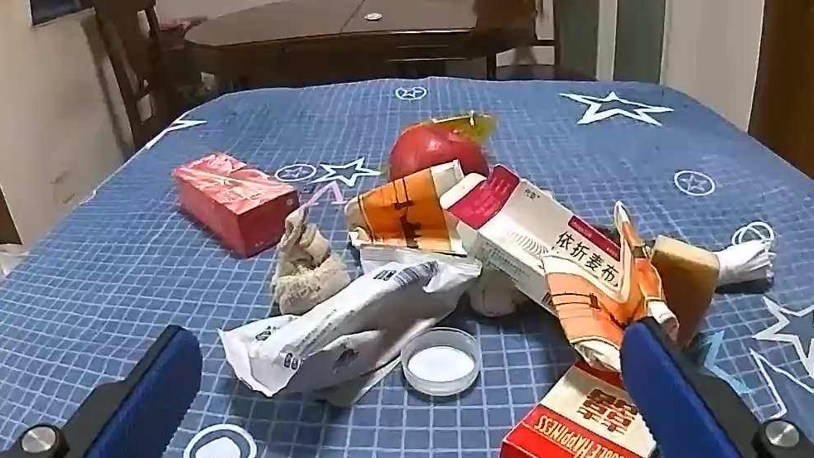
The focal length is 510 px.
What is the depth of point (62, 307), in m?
0.296
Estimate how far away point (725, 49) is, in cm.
208.9
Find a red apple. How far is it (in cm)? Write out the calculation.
Pixel: (425, 145)
Opposite edges: (391, 152), (480, 148)
Span in the image = sqrt((480 - 391)**2 + (152 - 148)**2) = 89 px
Actual span ~ 6.6 cm
Distance from the camera = focal length * actual span / span in the image = 510 * 6.6 / 89 = 37.8 cm
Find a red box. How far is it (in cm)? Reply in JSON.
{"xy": [232, 197], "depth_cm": 36.7}
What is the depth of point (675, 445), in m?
0.078
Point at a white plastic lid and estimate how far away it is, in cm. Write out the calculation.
Pixel: (443, 361)
Opposite edges: (402, 362), (479, 362)
Span in the image = 479 - 402 = 77 px
Actual span ~ 4.0 cm
Distance from the camera = focal length * actual span / span in the image = 510 * 4.0 / 77 = 26.5 cm
